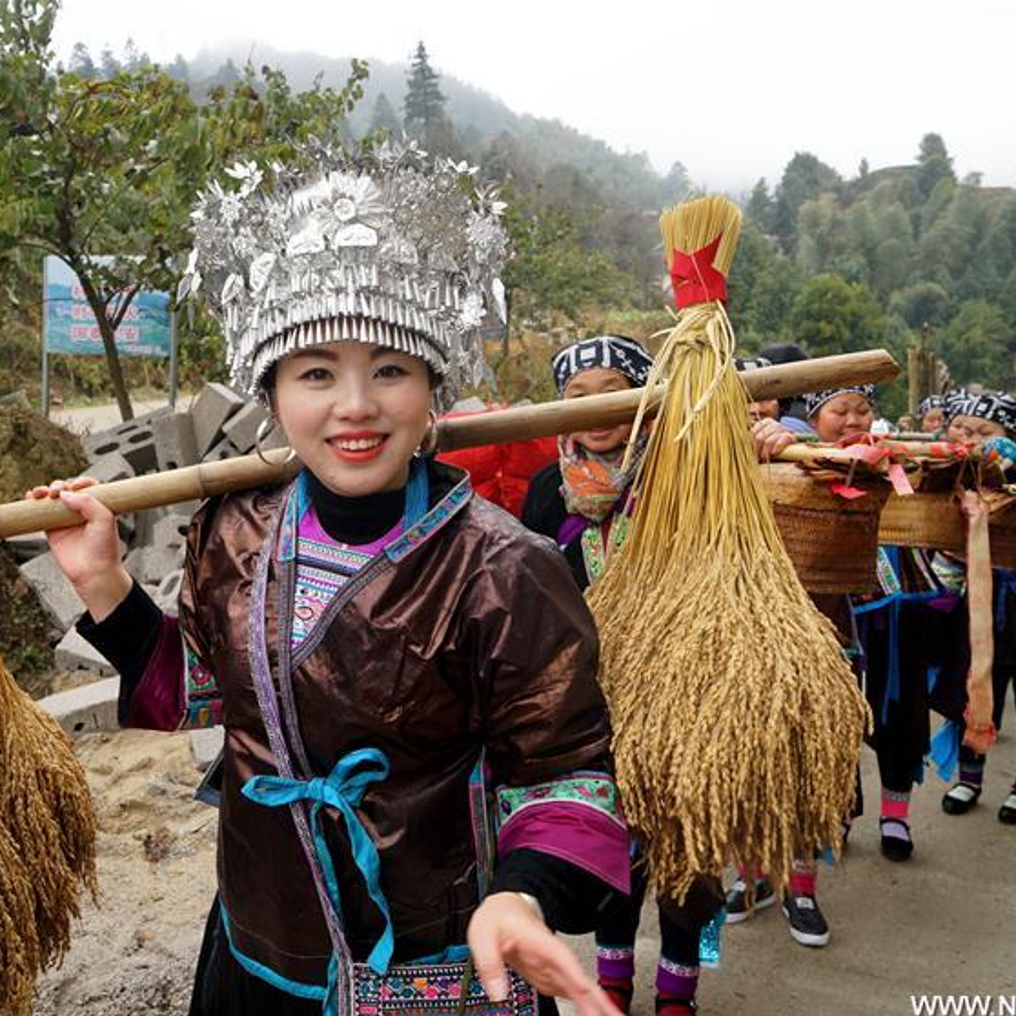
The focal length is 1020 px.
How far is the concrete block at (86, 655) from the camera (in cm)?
599.2
